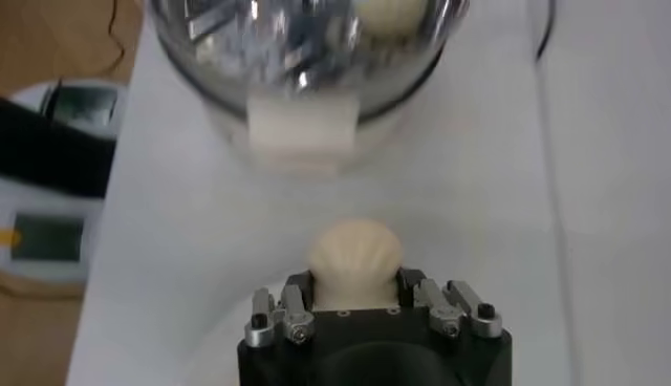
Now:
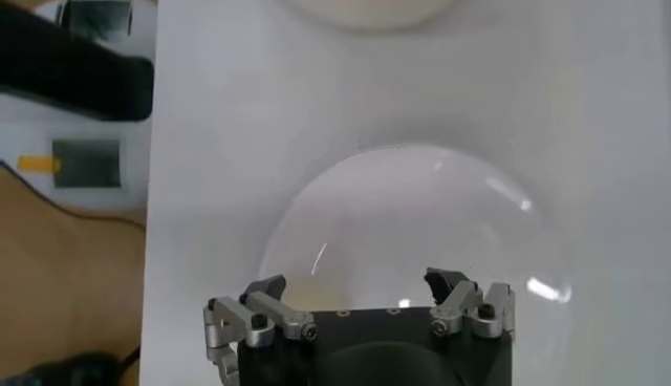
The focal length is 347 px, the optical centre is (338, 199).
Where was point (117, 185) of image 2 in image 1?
[76, 259]
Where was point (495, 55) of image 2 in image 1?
[405, 192]
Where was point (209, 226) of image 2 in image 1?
[133, 341]
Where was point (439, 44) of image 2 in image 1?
[358, 181]
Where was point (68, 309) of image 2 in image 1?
out of view
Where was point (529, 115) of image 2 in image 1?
[433, 247]
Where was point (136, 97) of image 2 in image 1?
[107, 176]
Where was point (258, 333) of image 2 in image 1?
on the gripper
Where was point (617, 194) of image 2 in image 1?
[508, 321]
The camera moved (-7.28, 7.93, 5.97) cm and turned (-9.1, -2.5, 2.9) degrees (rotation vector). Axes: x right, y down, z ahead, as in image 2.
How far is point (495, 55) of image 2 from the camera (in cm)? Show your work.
Same point in image 1: (405, 192)
Lens distortion: small
Corrected for the turn = (405, 192) rotated by (9.1, 2.5, -2.9) degrees = (420, 132)
Disparity in y = 132 - 55 = 77 px
Pixels from centre = 132 - 199 = -67 px
Depth = (focal length * move down - pixels from centre * move ahead) / disparity = (347 * 7.93 - (-67) * 5.97) / 77 = (2751.71 - (-399.99)) / 77 = 3151.7 / 77 = 40.9 cm
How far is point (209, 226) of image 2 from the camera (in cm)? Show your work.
Same point in image 1: (133, 341)
Lens distortion: small
Corrected for the turn = (133, 341) rotated by (9.1, 2.5, -2.9) degrees = (168, 287)
Disparity in y = 287 - 226 = 61 px
Pixels from centre = 287 - 199 = 88 px
Depth = (focal length * move down - pixels from centre * move ahead) / disparity = (347 * 7.93 - 88 * 5.97) / 61 = (2751.71 - 525.36) / 61 = 2226.35 / 61 = 36.5 cm
